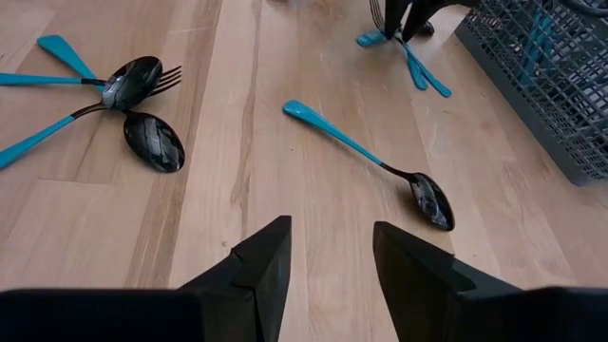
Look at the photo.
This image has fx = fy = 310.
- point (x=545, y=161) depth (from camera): 39.5 cm.
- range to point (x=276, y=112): 29.8 cm.
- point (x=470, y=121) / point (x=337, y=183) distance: 22.8 cm.
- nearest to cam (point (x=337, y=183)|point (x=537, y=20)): Point (x=337, y=183).
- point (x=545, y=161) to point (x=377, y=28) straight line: 28.7 cm.
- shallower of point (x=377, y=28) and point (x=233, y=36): Point (x=233, y=36).
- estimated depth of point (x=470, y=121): 39.1 cm.
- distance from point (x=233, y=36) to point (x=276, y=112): 11.1 cm.
